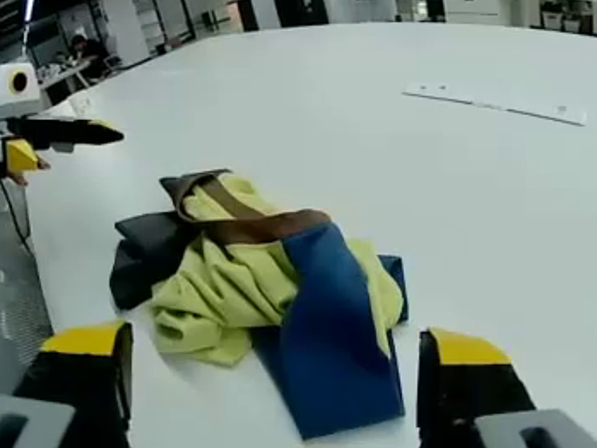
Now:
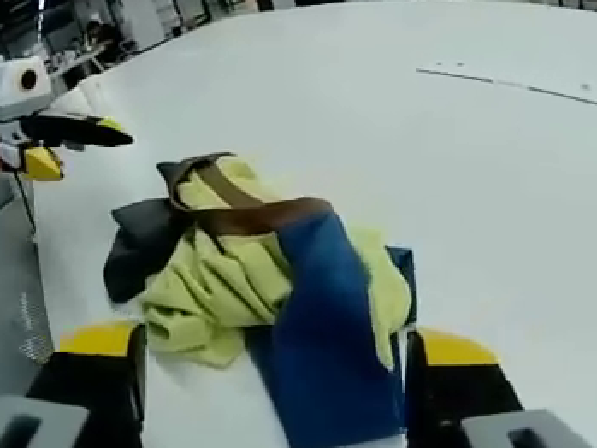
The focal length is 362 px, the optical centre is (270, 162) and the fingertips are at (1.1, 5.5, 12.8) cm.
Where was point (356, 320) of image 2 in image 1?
[358, 319]
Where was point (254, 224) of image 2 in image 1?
[259, 234]
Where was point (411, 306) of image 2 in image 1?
[403, 307]
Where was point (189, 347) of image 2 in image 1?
[200, 348]
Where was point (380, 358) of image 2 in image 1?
[383, 353]
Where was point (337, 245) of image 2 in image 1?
[338, 252]
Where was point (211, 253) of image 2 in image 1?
[220, 260]
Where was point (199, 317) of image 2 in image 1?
[209, 319]
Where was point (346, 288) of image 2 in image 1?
[348, 290]
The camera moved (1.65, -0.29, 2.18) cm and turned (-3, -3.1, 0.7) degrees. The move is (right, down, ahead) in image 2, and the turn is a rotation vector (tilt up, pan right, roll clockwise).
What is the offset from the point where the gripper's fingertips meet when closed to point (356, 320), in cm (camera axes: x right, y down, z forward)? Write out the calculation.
In image 1: (358, 319)
Lens distortion: large, but it mostly cancels out here
Without the rotation = (358, 319) rotated by (3, 3.1, -0.7) degrees = (379, 298)
Shift in x = 379 - 356 = 23 px
Pixels from centre = 379 - 270 = 109 px
Depth = (focal length · move right - pixels from centre · move ahead) / shift = (362 · 1.65 - 109 · 2.18) / 23 = (597.3 - 237.62) / 23 = 359.68 / 23 = 15.6 cm
Right of the camera ≈ 4.1 cm
Down from the camera ≈ 7.5 cm
Offset = (right, down, depth) - fingertips = (4.1, 7.5, 15.6) - (1.1, 5.5, 12.8) = (3.0, 2.0, 2.8) cm
Between the fingers? no
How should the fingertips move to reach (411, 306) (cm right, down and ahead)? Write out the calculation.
In image 1: (403, 307)
Lens distortion: large, but it mostly cancels out here
Without the rotation = (403, 307) rotated by (3, 3.1, -0.7) degrees = (425, 287)
Shift in y = 287 - 306 = -19 px
Pixels from centre = 287 - 162 = 125 px
Depth = (focal length · move down - pixels from centre · move ahead) / shift = (362 · (-0.29) - 125 · 2.18) / (-19) = (-104.98 - 272.5) / (-19) = -377.48 / (-19) = 19.9 cm
Right of the camera ≈ 8.6 cm
Down from the camera ≈ 8.9 cm
Offset = (right, down, depth) - fingertips = (8.6, 8.9, 19.9) - (1.1, 5.5, 12.8) = (7.5, 3.4, 7.1) cm
Between the fingers? no
